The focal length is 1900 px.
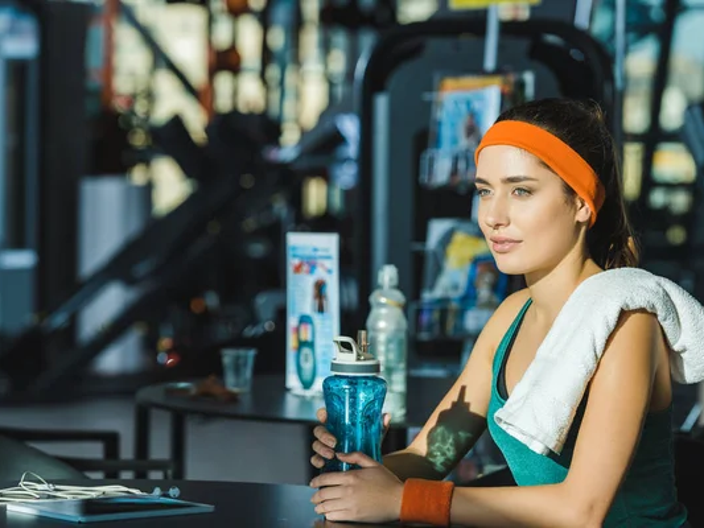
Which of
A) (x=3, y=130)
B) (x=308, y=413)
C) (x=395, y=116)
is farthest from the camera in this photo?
(x=3, y=130)

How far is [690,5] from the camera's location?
13686 mm

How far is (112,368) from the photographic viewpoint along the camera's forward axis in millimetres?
13639

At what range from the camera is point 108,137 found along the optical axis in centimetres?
1378

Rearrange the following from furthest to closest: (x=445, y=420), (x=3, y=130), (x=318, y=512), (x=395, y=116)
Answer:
1. (x=3, y=130)
2. (x=395, y=116)
3. (x=445, y=420)
4. (x=318, y=512)

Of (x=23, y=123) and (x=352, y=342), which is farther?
(x=23, y=123)

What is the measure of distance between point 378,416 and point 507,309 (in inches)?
19.9

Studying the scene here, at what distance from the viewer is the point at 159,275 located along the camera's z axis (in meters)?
12.9

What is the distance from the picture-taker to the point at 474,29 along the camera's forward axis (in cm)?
627

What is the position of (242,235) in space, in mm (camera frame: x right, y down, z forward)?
(-782, -203, 13561)

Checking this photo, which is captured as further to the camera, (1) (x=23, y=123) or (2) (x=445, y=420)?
(1) (x=23, y=123)

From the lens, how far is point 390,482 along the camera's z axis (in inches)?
87.0

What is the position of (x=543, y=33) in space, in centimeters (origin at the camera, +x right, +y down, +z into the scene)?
(62, -74, 612)

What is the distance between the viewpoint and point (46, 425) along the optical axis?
10.4 metres

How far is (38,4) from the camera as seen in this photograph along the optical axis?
12920 mm

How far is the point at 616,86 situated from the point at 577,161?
3.74 m

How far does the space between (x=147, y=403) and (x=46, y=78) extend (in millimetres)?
9380

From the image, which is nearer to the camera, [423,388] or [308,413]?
[308,413]

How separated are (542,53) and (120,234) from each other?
309 inches

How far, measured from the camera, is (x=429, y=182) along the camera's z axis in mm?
6406

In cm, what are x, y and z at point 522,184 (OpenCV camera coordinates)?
(21, -10, 240)

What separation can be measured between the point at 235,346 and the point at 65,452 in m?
1.68

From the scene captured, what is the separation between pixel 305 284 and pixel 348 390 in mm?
1908
